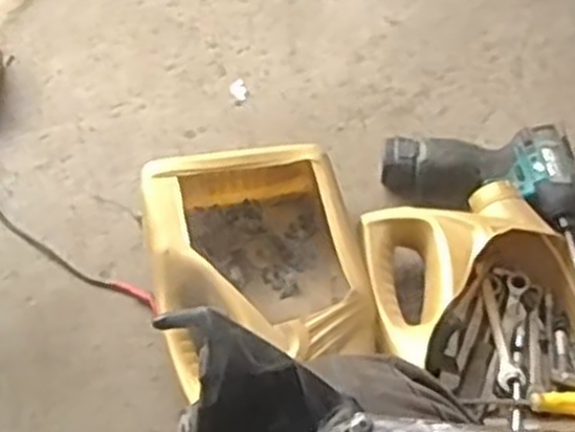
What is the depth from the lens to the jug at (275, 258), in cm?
87.1
